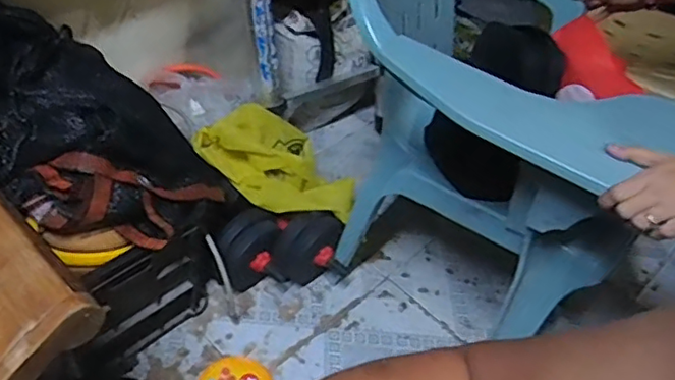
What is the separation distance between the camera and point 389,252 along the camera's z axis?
1435 mm

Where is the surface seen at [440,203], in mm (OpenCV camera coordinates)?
(171, 22, 1029)

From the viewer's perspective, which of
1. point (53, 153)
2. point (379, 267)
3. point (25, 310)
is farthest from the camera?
point (379, 267)

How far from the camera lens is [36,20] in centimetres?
92.2

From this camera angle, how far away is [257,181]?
1252mm

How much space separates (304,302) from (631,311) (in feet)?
2.492

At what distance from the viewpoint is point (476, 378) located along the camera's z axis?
35.1 centimetres

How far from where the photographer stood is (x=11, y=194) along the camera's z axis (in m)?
0.875

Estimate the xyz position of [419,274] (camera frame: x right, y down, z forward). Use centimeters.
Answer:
(18.5, 19.3, 139.9)

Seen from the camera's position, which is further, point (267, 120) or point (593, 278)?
point (267, 120)

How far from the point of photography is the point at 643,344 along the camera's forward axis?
0.267 metres

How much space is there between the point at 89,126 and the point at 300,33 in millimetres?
705

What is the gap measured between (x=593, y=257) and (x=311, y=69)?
84.8 centimetres

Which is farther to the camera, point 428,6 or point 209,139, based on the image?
point 209,139

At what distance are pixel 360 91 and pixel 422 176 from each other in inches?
24.73

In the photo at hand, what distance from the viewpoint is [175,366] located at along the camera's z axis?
1.143 m

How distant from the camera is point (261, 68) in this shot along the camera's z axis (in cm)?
136.4

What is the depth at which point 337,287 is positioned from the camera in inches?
52.58

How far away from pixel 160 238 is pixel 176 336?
316mm

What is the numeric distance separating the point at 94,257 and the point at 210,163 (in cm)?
38.4

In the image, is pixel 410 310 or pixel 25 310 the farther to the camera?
pixel 410 310

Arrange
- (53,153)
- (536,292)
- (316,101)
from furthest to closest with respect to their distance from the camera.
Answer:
(316,101), (536,292), (53,153)

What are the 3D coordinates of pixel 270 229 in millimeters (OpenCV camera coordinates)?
(-145, 84, 1255)
